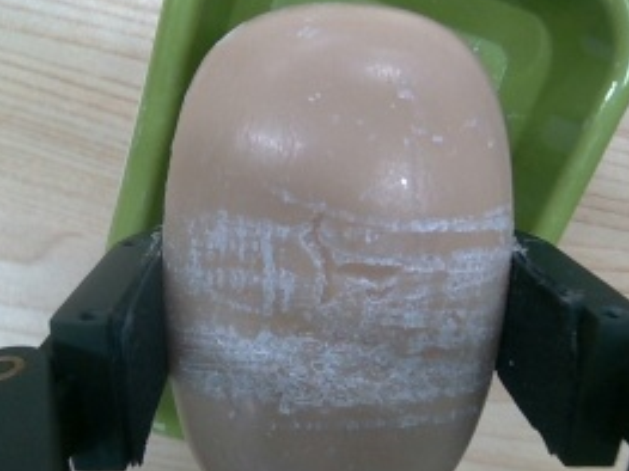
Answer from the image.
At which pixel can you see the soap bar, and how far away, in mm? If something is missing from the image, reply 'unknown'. (336, 259), 71 mm
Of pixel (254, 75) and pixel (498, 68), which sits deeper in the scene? pixel (498, 68)
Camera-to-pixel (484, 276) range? roughly 78 mm
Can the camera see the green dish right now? yes
